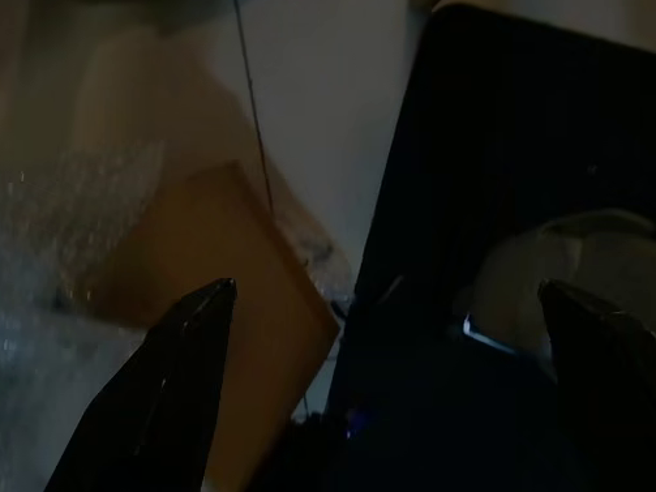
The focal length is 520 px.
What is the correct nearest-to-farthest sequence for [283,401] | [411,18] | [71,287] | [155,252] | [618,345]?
[618,345] → [71,287] → [155,252] → [283,401] → [411,18]

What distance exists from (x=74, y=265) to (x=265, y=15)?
0.409 meters

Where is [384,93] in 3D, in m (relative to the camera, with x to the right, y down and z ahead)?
(0.068, -0.185, 0.640)

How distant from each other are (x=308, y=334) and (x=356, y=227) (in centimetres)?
16.2

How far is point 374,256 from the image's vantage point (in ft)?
2.159

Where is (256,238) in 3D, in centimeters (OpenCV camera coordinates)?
(-7.2, -0.9, 54.3)

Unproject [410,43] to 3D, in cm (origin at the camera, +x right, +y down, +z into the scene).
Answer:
(9.6, -23.7, 61.5)

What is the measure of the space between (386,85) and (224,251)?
293mm

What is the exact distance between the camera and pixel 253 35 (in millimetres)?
626

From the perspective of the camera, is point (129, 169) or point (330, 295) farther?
point (330, 295)

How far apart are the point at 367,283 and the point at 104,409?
59.9 centimetres

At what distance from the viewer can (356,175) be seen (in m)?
0.659

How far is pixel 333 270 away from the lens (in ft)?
2.142

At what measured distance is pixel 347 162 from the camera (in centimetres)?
65.7

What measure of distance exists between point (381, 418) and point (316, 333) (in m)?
0.204

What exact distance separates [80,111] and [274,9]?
25.9 cm

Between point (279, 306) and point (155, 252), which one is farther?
point (279, 306)

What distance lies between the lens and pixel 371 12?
630 millimetres

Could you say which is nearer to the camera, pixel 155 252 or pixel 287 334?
pixel 155 252

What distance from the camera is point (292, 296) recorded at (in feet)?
1.843

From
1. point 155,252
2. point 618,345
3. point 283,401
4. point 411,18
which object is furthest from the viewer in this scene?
point 411,18

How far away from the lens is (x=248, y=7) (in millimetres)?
621

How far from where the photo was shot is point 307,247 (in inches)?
25.37
